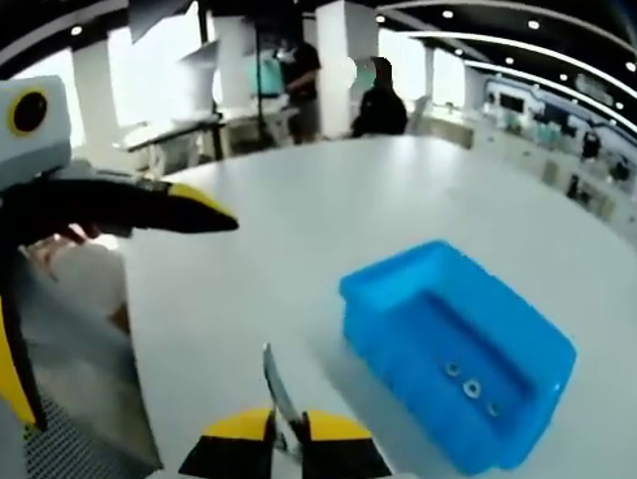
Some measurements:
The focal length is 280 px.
the spot at pixel column 449, row 131 z distance from camera = 2.71 m
the spot at pixel column 380, row 188 distance from the spot at pixel column 251, row 355 = 0.39 m
depth reading for the spot at pixel column 380, row 188 = 0.49 m
greater camera distance (the spot at pixel column 116, row 126, the spot at pixel column 173, row 475) = The spot at pixel column 116, row 126
nearer the camera, the spot at pixel column 327, row 91 or the spot at pixel column 206, row 82 = The spot at pixel column 206, row 82
range to the spot at pixel column 251, row 355 = 0.19 m
